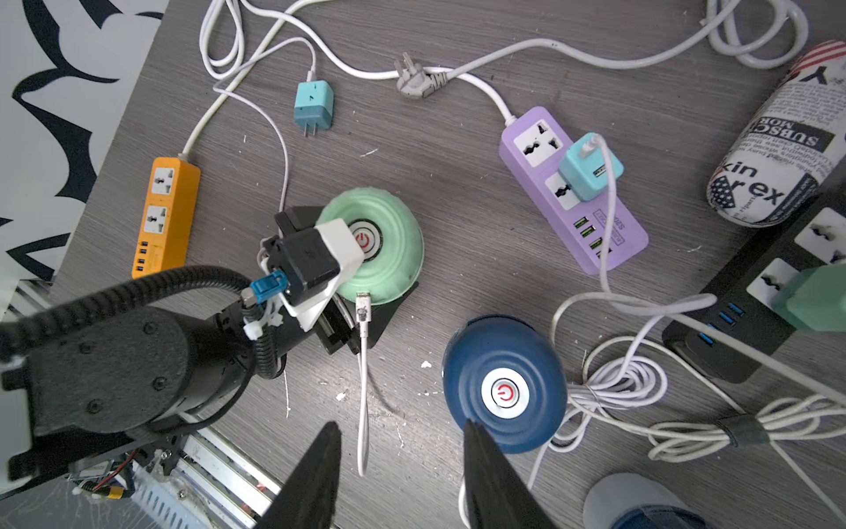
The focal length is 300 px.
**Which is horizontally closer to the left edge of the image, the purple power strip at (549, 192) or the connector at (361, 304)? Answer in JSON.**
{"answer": "the connector"}

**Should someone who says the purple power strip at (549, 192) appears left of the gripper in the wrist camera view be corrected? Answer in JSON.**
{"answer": "yes"}

